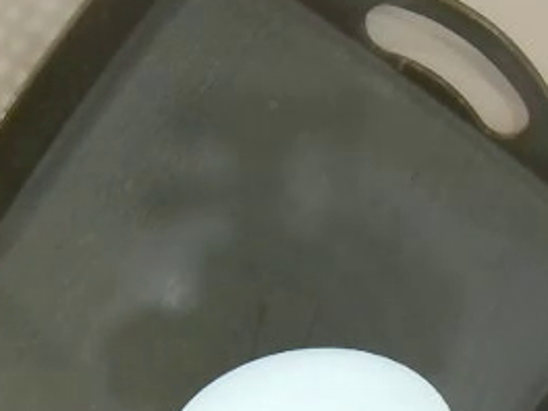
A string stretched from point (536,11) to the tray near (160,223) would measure 0.20 m.
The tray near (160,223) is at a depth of 0.32 m.
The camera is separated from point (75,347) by 0.32 m.
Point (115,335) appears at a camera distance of 0.32 m.
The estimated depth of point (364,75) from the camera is 0.33 m.
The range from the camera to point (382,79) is 0.33 m.
